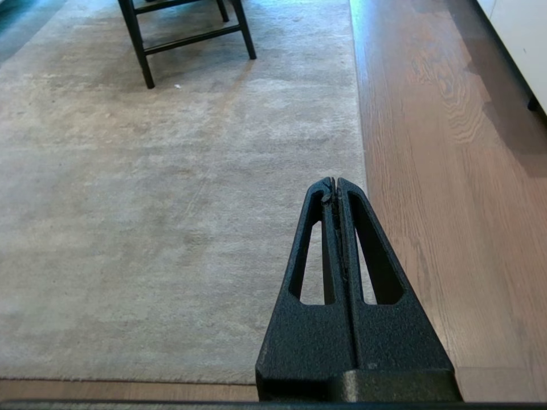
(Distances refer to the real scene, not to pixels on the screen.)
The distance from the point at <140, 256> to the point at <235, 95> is 65.5 cm.
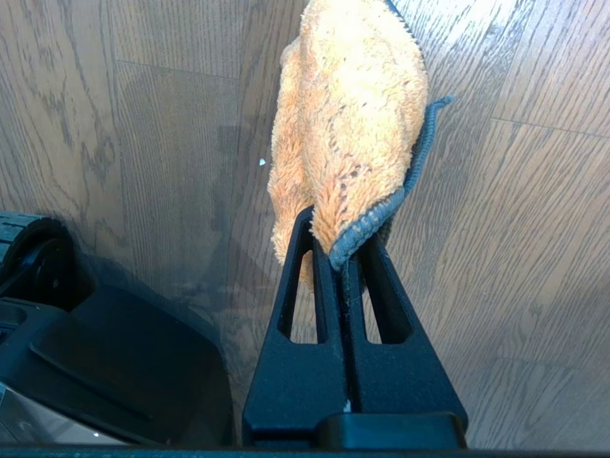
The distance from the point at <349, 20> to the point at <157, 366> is 41.0 cm.
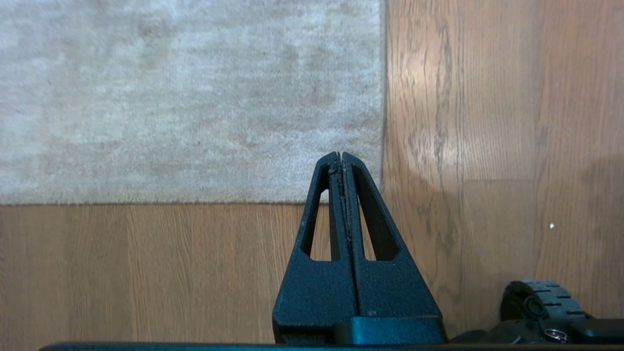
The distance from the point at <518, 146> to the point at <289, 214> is 43.5 cm.
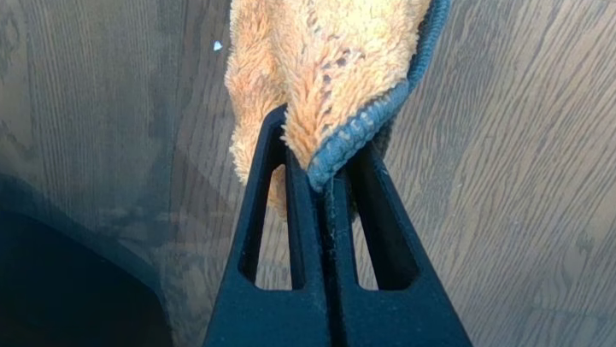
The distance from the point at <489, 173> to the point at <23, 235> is 42.3 cm.
